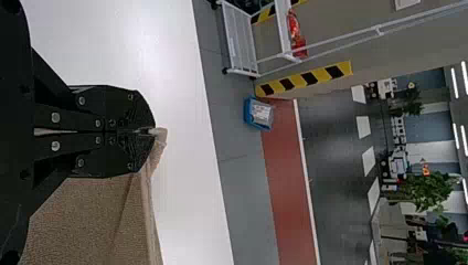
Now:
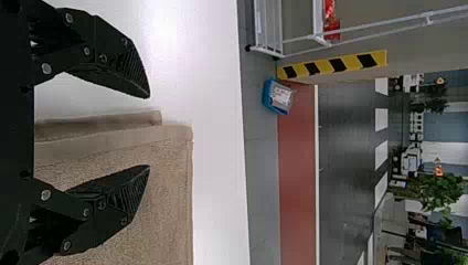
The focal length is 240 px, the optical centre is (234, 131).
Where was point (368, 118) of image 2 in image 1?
[350, 127]
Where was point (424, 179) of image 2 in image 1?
[413, 180]
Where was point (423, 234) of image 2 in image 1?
[423, 236]
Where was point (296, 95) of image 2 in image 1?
[276, 110]
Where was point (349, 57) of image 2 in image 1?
[318, 71]
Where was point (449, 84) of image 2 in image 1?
[421, 87]
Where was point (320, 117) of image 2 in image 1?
[303, 130]
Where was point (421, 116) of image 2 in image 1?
[401, 120]
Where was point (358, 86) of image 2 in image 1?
[336, 97]
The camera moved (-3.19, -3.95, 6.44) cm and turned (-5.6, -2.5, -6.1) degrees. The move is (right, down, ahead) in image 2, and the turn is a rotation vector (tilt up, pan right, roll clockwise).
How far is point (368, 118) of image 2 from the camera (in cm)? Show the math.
Match in image 1: (350, 127)
Lens distortion: small
Corrected for the turn = (350, 127) rotated by (5.6, 2.5, 6.1) degrees = (365, 116)
Parallax in x = 365 - 368 = -3 px, too small to triangulate
Depth ≈ 495.0 cm
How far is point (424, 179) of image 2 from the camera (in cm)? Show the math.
Match in image 1: (413, 180)
Lens distortion: small
Corrected for the turn = (413, 180) rotated by (5.6, 2.5, 6.1) degrees = (421, 177)
Parallax in x = 421 - 424 = -3 px, too small to triangulate
Depth ≈ 735.3 cm
